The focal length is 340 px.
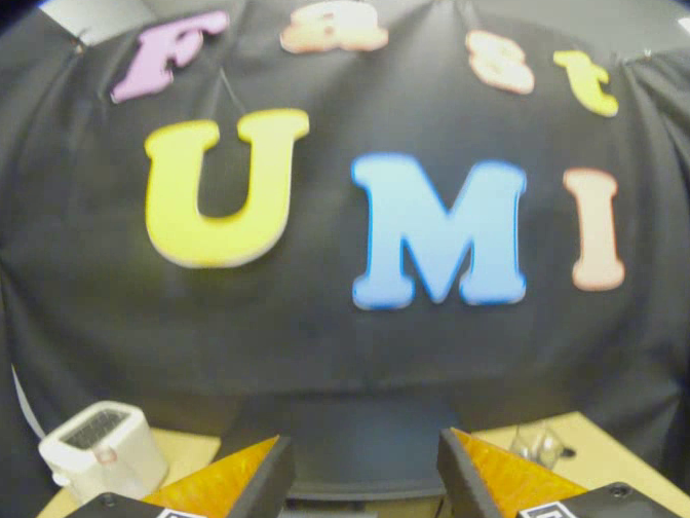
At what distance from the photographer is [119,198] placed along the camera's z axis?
58.8 cm

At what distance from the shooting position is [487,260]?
617mm

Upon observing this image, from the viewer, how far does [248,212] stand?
1.968 ft

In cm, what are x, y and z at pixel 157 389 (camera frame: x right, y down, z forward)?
(-44.1, 32.5, 61.3)

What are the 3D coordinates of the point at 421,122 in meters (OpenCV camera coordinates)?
(0.153, -0.324, 0.615)

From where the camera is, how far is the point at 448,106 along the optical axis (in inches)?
24.01

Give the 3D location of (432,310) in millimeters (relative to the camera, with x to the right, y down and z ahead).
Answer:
(171, 112, 614)

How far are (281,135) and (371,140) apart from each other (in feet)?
0.577

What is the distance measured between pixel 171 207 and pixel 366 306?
453mm

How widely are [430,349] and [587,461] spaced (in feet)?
1.425

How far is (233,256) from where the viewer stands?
1.964ft

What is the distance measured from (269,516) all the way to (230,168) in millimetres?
649

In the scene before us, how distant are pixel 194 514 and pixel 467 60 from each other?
2.880ft

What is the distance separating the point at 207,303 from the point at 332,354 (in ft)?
0.897

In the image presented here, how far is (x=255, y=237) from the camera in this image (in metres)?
0.599

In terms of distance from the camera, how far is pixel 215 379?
0.617 meters

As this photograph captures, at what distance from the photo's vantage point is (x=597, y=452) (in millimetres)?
385

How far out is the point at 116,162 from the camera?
0.589 metres
